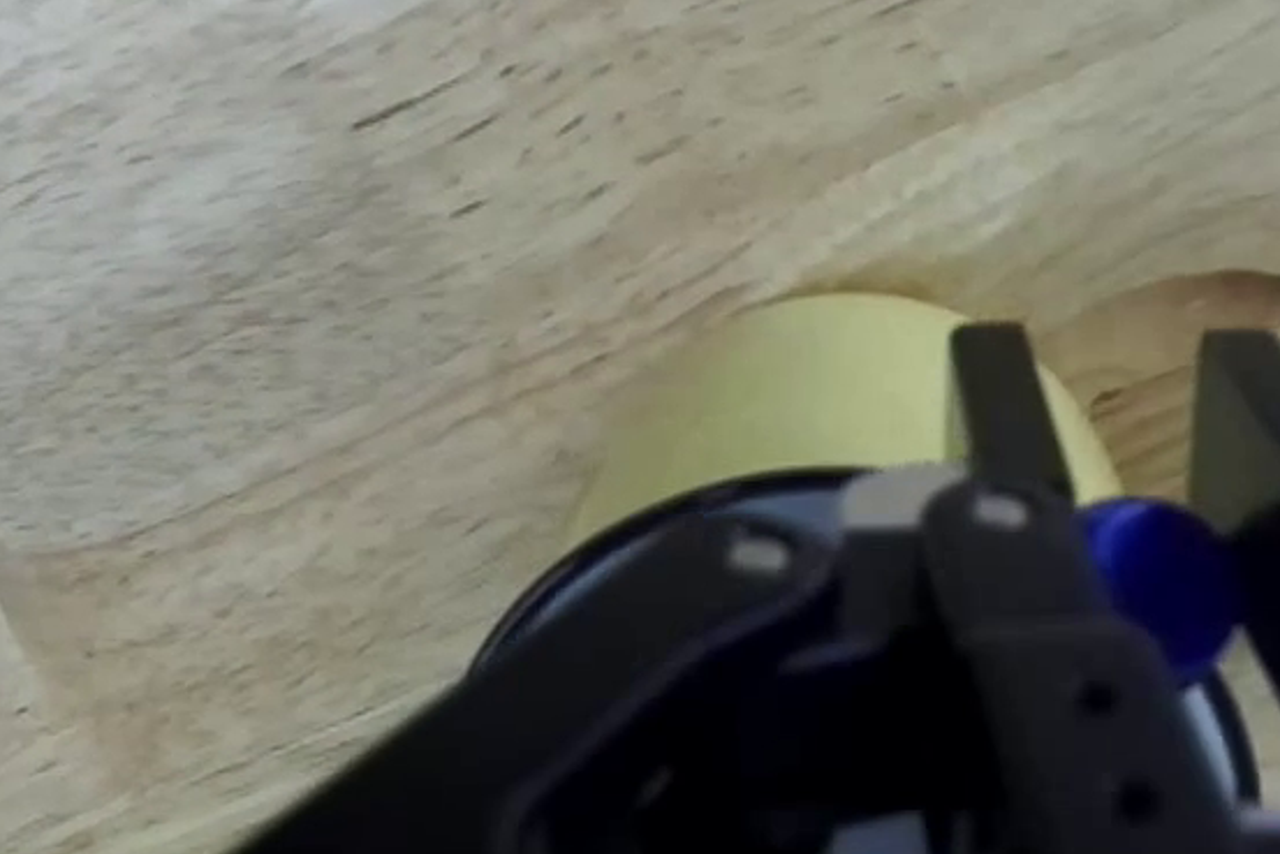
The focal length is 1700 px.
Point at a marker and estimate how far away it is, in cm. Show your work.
Location: (1163, 584)
Edges: (1109, 500), (1227, 642)
Size in the image = sqrt((1227 - 1109)^2 + (642 - 500)^2) = 185 px
Actual size: about 1.7 cm
Distance = focal length * actual size / size in the image = 1700 * 1.7 / 185 = 15.6 cm
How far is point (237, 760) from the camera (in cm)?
29.6
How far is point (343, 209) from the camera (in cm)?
26.7
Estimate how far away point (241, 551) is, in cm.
28.5
